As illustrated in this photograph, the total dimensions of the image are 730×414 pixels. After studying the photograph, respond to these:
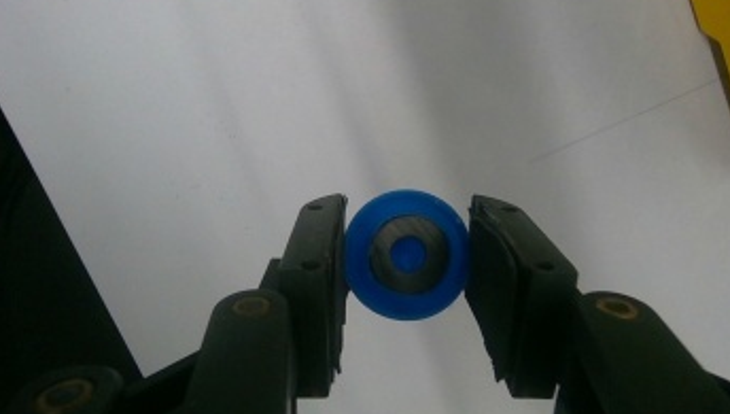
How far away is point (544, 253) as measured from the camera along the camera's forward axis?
3.08 inches

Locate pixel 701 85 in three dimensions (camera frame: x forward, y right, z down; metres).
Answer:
(0.226, 0.166, -0.060)

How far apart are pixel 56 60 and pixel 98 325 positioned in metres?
0.160

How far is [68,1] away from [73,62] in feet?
0.083

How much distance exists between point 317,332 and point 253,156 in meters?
0.150

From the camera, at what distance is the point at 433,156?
0.220 m

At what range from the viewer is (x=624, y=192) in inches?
8.98

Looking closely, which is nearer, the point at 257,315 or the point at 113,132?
the point at 257,315

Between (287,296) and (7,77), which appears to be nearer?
(287,296)

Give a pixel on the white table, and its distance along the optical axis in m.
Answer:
(238,96), 0.209 m

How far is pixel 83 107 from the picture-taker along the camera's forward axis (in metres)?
0.203

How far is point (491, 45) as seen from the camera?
0.714 feet

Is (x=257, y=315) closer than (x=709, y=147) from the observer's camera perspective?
Yes

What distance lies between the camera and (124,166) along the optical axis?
207 millimetres

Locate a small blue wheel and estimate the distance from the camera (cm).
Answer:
[408, 255], 8.9 cm

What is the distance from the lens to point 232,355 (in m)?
0.060

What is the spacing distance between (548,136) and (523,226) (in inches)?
6.00

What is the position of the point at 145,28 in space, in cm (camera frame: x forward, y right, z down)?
(20.3, -9.5, -7.7)

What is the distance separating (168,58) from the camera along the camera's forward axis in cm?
20.5
